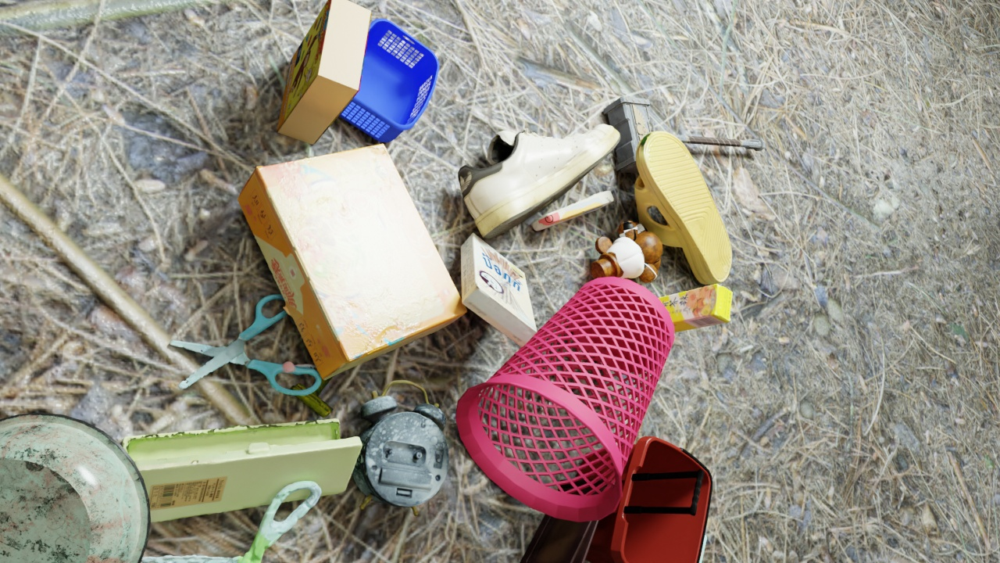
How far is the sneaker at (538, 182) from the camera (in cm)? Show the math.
Edge pixels: (474, 223), (615, 128)
Real size across the line of sight ≈ 20.6 cm
Size in pixels = √((615 - 474)² + (223 - 128)²) = 170 px
Focal length ≈ 720 px
Depth = focal length · real size / size in pixels = 720 · 20.6 / 170 = 87.2 cm
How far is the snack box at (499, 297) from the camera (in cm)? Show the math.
Edge pixels: (460, 265), (536, 324)
Real size across the line of sight ≈ 10.3 cm
Size in pixels = √((536 - 460)² + (324 - 265)²) = 96 px
Depth = focal length · real size / size in pixels = 720 · 10.3 / 96 = 77.3 cm
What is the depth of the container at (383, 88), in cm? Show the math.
Edge pixels: (408, 34), (373, 139)
Real size across the line of sight ≈ 12.1 cm
Size in pixels = √((408 - 373)² + (139 - 34)²) = 111 px
Depth = focal length · real size / size in pixels = 720 · 12.1 / 111 = 78.5 cm
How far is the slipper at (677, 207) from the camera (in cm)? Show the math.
Edge pixels: (643, 137), (711, 284)
Real size across the line of sight ≈ 22.3 cm
Size in pixels = √((711 - 643)² + (284 - 137)²) = 162 px
Depth = focal length · real size / size in pixels = 720 · 22.3 / 162 = 99.1 cm
